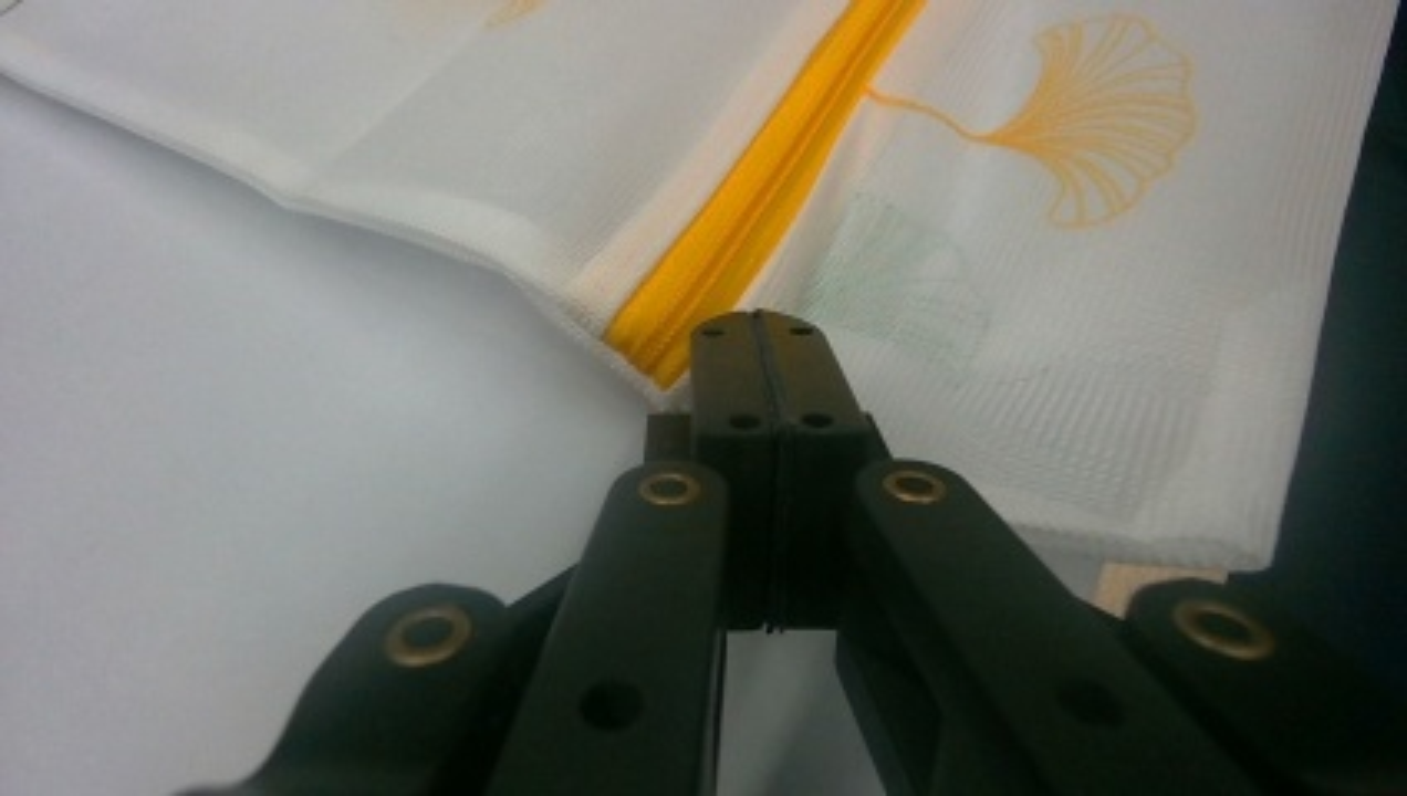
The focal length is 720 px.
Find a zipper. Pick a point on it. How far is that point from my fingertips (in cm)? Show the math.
Where the fingertips would meet: pixel (769, 439), depth ≈ 11.2 cm
Zipper: pixel (781, 164), depth ≈ 12.7 cm
Forward = object depth - fingertip depth = 12.7 - 11.2 = 1.5 cm
Right of the fingertips ≈ 0.4 cm
Down from the fingertips ≈ -4.8 cm
Straight-line distance = √(forward² + right² + down²) = √(1.5² + 0.4² + (-4.8)²) = 5.0 cm
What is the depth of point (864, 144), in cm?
13.1
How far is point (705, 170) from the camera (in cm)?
12.6
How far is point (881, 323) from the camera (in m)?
0.110
